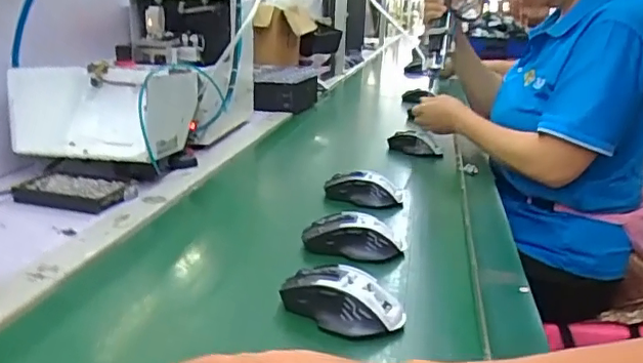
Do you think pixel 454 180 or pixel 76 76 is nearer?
pixel 76 76

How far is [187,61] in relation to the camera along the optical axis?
1.049 m

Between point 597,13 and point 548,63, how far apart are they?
10.4 centimetres

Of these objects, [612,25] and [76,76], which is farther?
[76,76]

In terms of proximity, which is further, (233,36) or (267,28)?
(267,28)

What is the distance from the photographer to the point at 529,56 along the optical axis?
104.4cm

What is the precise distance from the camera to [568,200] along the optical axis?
984 millimetres

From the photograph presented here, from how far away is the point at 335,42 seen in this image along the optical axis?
2.229 metres

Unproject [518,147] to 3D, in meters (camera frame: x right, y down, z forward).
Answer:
(0.326, -0.057, 0.957)

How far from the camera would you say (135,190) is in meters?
0.817

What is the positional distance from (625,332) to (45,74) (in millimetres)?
1108

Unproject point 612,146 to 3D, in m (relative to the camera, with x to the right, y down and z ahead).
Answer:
(0.458, -0.055, 0.910)

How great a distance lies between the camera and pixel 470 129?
3.553ft

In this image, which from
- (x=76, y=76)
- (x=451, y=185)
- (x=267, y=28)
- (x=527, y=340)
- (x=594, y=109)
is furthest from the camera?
(x=267, y=28)

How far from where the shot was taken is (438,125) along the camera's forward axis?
44.01 inches

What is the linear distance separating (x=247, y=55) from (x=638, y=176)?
80.7cm

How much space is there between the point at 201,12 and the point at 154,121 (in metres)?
0.446

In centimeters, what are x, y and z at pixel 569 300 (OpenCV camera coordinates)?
(45.6, 21.9, 106.3)

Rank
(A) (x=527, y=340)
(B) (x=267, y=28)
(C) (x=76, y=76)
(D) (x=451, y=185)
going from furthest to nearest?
1. (B) (x=267, y=28)
2. (D) (x=451, y=185)
3. (C) (x=76, y=76)
4. (A) (x=527, y=340)

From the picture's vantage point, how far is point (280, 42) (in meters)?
1.761

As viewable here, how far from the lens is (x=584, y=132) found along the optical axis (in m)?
0.888

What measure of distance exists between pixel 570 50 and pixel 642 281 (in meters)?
0.459

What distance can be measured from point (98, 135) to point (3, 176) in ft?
0.575
